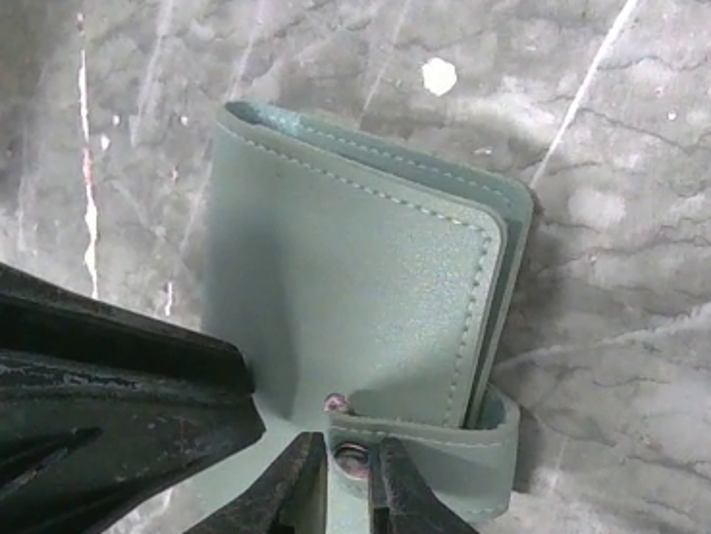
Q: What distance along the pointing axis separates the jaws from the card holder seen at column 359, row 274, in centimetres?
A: 2.4cm
